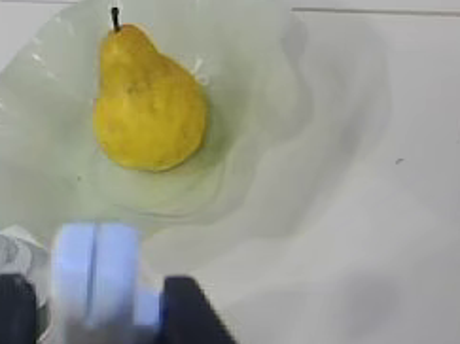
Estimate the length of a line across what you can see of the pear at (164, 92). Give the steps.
Real span ≈ 6.2 cm
Endpoints: (98, 86), (202, 96)
Span in the image = sqrt((202 - 98)^2 + (96 - 86)^2) = 104 px
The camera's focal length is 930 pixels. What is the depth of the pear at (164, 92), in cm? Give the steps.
Depth = focal length * real span / span in the image = 930 * 6.2 / 104 = 55.4 cm
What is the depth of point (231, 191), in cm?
53.9
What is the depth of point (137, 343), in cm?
10.0
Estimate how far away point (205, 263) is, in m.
0.520
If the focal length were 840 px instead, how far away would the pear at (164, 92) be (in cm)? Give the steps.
Depth = focal length * real span / span in the image = 840 * 6.2 / 104 = 50.1 cm
